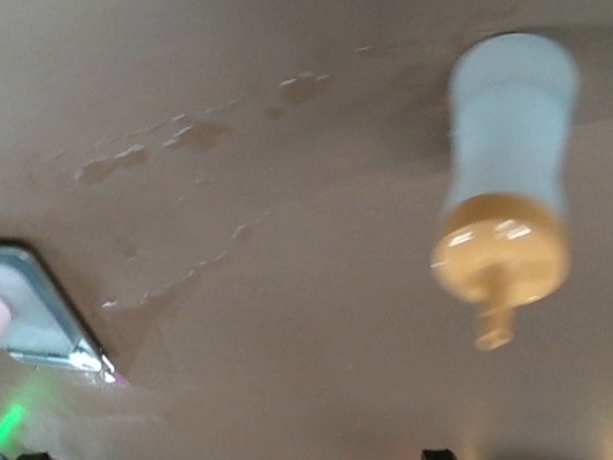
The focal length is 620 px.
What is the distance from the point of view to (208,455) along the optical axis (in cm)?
88.4

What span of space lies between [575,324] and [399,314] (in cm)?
14.2

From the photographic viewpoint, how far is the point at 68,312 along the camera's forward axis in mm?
672

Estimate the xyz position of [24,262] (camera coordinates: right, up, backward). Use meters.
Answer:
(-0.287, -0.034, -0.621)

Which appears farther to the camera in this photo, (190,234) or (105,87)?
(190,234)

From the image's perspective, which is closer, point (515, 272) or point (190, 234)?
point (515, 272)

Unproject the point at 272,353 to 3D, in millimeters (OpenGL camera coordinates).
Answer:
(-36, -130, -658)

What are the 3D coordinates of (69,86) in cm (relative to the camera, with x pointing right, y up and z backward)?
(-18.6, 11.3, -48.2)

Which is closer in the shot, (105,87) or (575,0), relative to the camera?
(575,0)

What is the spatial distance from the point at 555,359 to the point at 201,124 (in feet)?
1.175

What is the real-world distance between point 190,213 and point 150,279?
120 millimetres

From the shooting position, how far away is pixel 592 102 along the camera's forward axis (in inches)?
14.91

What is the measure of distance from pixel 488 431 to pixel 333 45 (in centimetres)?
44.2

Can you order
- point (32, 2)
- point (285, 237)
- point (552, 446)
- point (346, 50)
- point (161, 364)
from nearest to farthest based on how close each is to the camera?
point (346, 50)
point (32, 2)
point (285, 237)
point (552, 446)
point (161, 364)

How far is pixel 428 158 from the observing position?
0.438 m

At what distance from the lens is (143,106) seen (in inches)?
18.71

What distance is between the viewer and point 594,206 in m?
0.429

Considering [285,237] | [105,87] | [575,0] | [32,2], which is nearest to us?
[575,0]

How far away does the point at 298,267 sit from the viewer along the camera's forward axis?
0.552 metres

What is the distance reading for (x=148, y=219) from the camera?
565 millimetres

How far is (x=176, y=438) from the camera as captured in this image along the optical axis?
0.876 m

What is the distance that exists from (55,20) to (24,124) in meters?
0.118

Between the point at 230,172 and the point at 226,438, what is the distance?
1.537 ft
